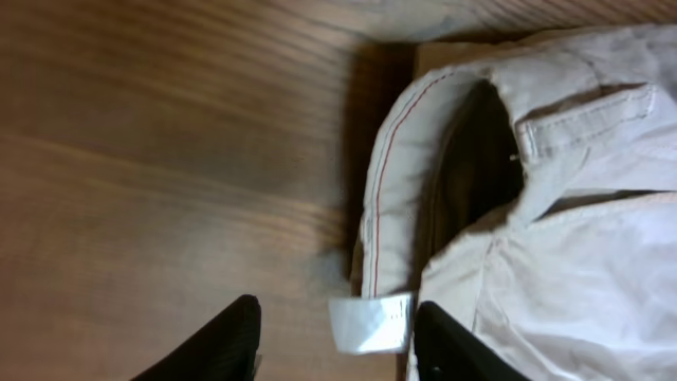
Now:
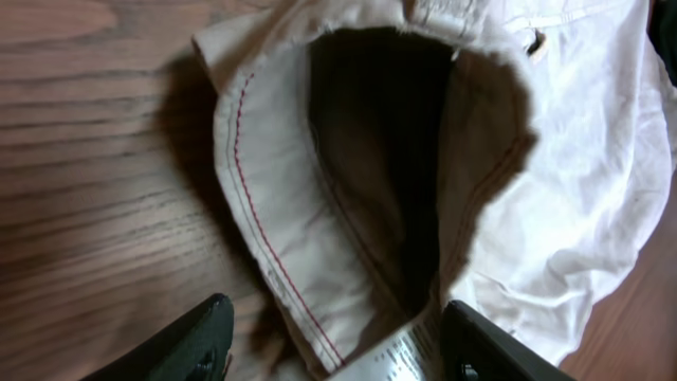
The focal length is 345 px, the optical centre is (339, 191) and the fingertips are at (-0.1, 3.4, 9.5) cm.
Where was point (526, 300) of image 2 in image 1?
[528, 347]
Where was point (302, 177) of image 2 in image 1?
[423, 169]
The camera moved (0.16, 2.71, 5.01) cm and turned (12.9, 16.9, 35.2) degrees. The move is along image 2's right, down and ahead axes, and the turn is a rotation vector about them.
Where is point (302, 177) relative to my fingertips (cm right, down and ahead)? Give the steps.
Same point in image 1: (423, 169)
Lens distortion: small
With the camera's turn undone = (423, 169) rotated by (-12.9, -16.9, -35.2) degrees = (321, 229)
Parallax in y = 229 - 177 = 52 px
Pixels from centre = 229 - 191 = 38 px
Depth = (focal length * move down - pixels from centre * move ahead) / parallax = (345 * 2.71 - 38 * 5.01) / 52 = (934.95 - 190.38) / 52 = 744.57 / 52 = 14.3 cm
Right of the camera = (x - centre x) * depth / focal length = (302 - 339) * 14.3 / 345 = -1.5 cm
Down from the camera = (y - centre y) * depth / focal length = (177 - 191) * 14.3 / 345 = -0.6 cm
Offset = (right, down, depth) - fingertips = (-1.5, -0.6, 14.3) - (-0.1, 3.4, 9.5) = (-1.4, -4.0, 4.8) cm
Would closing now pinch that exact spot? no
